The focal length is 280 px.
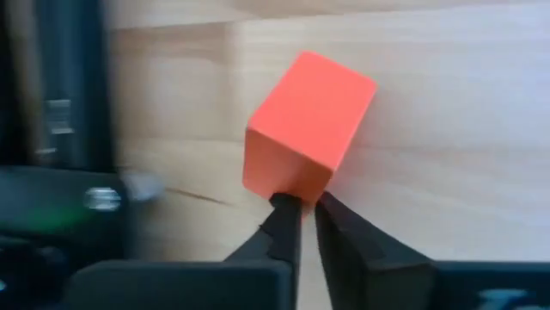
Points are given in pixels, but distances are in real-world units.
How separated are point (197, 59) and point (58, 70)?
6.0 centimetres

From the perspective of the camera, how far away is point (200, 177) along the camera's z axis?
0.122 m

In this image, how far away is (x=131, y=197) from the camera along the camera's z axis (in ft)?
0.379

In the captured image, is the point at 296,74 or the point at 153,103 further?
the point at 153,103

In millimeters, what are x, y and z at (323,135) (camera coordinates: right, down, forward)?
(13, -6, 82)

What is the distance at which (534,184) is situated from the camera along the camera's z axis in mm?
93

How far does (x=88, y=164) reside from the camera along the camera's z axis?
120mm

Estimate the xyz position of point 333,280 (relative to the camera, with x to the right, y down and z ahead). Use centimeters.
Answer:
(1.5, 3.4, 7.6)

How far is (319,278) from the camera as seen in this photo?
4.65 inches

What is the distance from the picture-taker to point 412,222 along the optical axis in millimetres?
105

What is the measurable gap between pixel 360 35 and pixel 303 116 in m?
0.039

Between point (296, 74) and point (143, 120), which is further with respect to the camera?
point (143, 120)

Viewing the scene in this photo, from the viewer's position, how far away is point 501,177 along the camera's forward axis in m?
0.095

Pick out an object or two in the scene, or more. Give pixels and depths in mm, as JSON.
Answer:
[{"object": "red block", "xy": [309, 125], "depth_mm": 83}]

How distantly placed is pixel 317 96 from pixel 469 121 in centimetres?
5.4

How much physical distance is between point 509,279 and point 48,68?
159 mm

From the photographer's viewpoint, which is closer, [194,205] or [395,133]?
[395,133]

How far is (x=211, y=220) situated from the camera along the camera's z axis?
125mm
